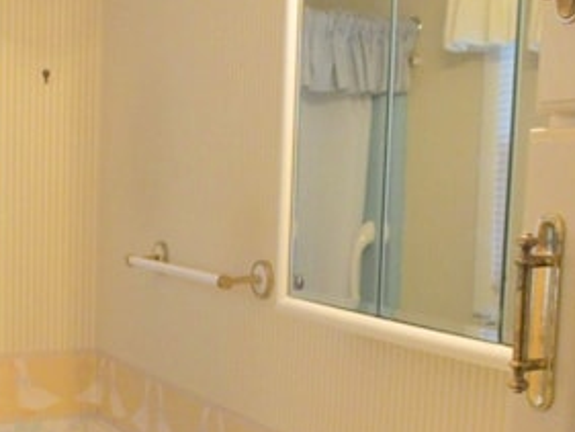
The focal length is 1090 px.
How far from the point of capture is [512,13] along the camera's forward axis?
1.32m

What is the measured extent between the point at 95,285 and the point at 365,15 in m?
1.15

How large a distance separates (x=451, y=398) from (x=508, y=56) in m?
0.43

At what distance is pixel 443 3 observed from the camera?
4.75 ft

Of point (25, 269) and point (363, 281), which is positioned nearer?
point (363, 281)

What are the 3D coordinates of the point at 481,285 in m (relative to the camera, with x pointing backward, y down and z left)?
(-1.34, 0.09, -0.23)

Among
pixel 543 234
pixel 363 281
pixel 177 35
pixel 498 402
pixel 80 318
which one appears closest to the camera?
pixel 543 234

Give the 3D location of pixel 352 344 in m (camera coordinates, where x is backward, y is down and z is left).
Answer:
(-1.60, 0.19, -0.10)

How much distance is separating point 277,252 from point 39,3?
0.98 meters

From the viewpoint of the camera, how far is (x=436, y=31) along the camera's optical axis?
4.76 ft

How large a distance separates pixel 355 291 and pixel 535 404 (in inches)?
32.7

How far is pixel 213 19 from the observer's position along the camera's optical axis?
6.44 feet

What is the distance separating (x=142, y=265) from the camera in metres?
2.10

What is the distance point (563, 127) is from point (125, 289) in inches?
66.8

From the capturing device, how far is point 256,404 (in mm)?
1843

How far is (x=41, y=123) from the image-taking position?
7.94 feet

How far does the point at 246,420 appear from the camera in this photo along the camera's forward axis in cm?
187

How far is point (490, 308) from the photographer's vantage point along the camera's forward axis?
4.34 feet

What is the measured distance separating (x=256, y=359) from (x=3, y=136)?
89cm

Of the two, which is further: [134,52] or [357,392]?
[134,52]

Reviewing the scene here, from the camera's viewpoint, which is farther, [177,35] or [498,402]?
[177,35]

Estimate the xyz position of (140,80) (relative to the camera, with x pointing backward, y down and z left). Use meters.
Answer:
(-2.28, -0.28, 0.31)

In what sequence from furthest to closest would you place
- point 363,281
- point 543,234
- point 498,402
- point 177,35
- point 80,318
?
point 80,318 → point 177,35 → point 363,281 → point 498,402 → point 543,234
